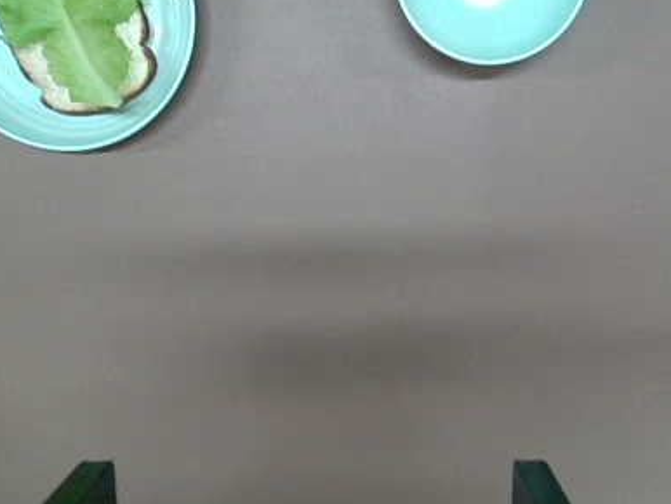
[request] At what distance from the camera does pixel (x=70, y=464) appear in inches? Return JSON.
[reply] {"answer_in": 23.2}
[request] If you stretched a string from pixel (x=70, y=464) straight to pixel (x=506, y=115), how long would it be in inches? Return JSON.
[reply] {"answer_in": 18.4}
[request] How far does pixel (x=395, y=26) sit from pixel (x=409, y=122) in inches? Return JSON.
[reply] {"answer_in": 2.9}
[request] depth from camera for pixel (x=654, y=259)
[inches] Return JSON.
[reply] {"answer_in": 21.0}
